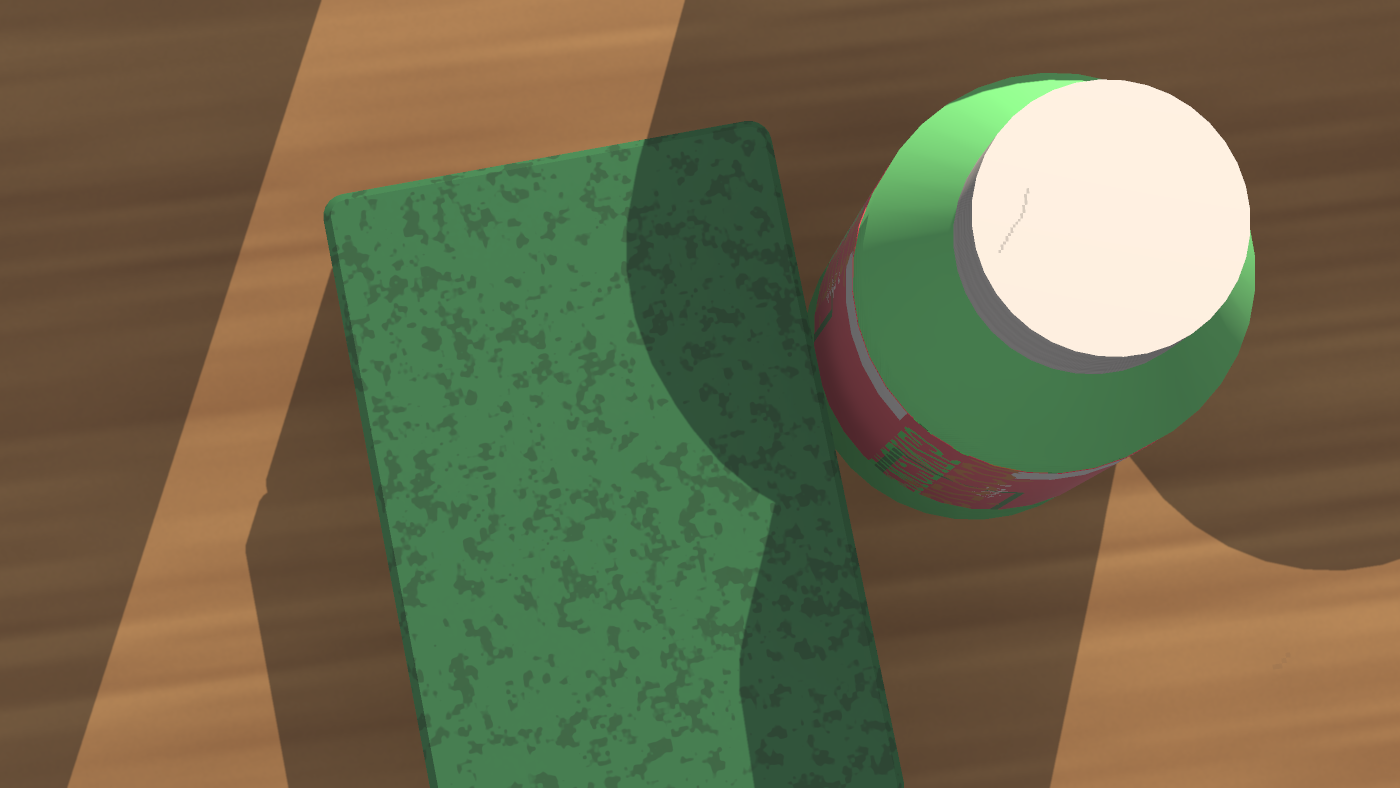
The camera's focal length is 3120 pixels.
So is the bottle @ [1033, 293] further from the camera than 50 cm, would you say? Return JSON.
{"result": false}
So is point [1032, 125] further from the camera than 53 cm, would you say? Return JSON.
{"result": false}
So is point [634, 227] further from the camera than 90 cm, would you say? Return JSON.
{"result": false}
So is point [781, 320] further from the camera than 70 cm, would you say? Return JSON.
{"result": false}
